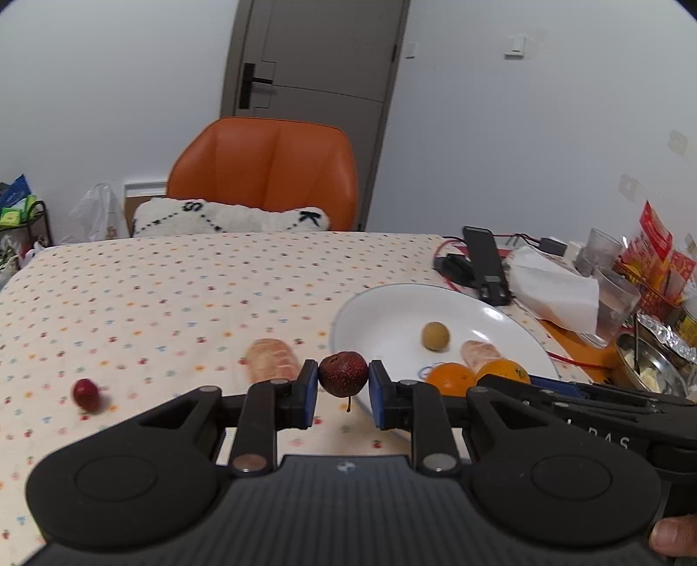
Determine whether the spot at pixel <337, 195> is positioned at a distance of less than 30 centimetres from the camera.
no
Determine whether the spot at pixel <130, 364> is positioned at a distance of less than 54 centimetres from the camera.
yes
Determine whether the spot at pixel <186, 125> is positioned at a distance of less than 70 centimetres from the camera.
no
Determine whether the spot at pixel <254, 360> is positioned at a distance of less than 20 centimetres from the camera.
no
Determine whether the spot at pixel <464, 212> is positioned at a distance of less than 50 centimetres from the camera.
no
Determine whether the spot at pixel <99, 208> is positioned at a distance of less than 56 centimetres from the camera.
no
